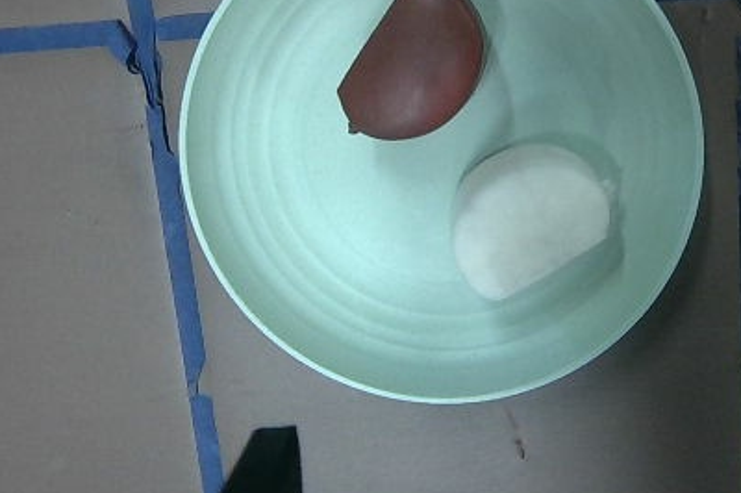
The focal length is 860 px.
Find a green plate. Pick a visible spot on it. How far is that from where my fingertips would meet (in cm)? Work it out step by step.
Where the fingertips would meet: pixel (556, 446), depth ≈ 16.0 cm
Green plate: pixel (323, 223), depth ≈ 35.4 cm
Ahead = object depth - fingertip depth = 35.4 - 16.0 = 19.4 cm
Right of the fingertips ≈ -8.1 cm
Down from the fingertips ≈ -2.3 cm
Straight-line distance = sqrt(ahead^2 + right^2 + down^2) = sqrt(19.4^2 + (-8.1)^2 + (-2.3)^2) = 21.1 cm
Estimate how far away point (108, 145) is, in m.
0.357
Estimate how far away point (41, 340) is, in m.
0.375
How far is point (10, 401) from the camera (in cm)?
38.1
